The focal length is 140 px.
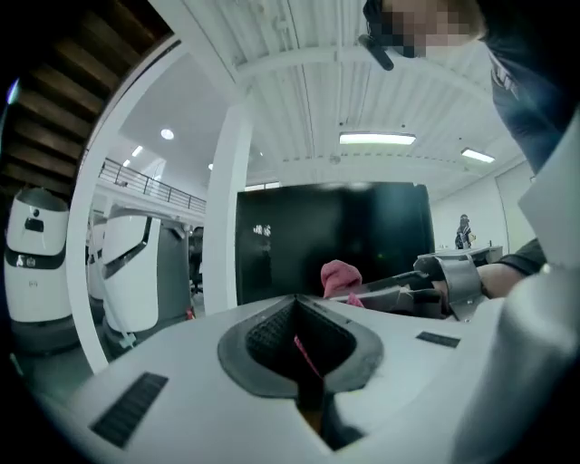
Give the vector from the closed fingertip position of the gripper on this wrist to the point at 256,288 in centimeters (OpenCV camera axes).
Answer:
(-7.1, 5.2, 11.3)

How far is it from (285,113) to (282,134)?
0.42 meters

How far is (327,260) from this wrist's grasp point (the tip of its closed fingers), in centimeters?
11.0

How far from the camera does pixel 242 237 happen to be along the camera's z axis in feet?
0.78

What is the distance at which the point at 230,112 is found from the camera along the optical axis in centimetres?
117.0

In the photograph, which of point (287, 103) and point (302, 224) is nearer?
point (302, 224)

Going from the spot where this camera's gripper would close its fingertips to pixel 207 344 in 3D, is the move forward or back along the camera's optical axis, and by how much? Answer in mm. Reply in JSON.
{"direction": "back", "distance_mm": 56}

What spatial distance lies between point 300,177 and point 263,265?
3572mm

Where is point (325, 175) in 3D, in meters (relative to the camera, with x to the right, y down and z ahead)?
(0.858, -1.403, 3.406)

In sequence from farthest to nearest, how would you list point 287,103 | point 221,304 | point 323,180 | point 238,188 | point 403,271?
point 323,180, point 287,103, point 238,188, point 221,304, point 403,271

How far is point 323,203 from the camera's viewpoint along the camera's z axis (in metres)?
0.22

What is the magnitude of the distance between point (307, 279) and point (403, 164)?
355.0 centimetres

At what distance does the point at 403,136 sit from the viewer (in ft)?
4.70

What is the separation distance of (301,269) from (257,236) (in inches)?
3.68

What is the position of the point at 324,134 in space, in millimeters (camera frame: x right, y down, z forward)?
(536, -1593, 2014)

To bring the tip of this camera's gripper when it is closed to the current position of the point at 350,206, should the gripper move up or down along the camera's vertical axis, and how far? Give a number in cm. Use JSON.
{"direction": "up", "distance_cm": 9.1}

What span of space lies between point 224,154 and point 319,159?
83.40 inches

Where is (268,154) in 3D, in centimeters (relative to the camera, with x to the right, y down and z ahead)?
(-42.0, -127.6, 216.1)

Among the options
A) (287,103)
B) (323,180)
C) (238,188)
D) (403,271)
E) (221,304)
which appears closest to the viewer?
(403,271)

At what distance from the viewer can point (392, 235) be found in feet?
0.65

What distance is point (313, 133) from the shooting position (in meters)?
2.00

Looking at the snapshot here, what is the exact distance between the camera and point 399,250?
194mm

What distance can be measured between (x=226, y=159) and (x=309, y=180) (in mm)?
2948

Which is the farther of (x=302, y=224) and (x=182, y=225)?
(x=182, y=225)

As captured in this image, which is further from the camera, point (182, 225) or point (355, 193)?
point (182, 225)

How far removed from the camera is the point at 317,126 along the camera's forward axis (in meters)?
1.84

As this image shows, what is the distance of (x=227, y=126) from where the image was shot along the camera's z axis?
113.7 cm
